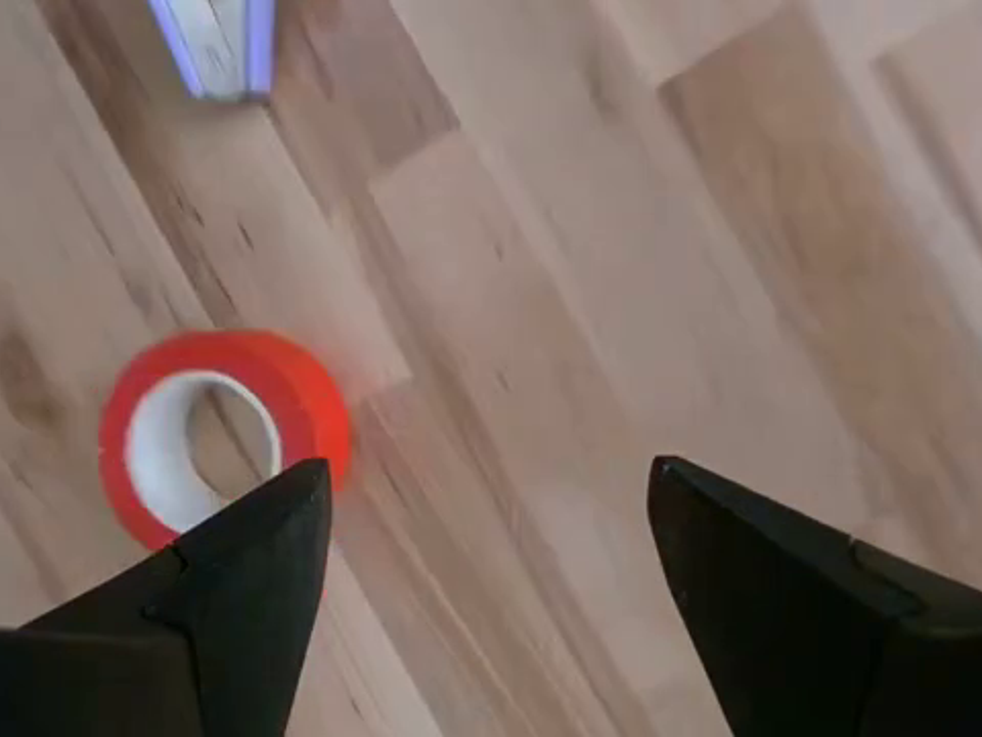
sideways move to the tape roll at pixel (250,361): 5.7 centimeters left
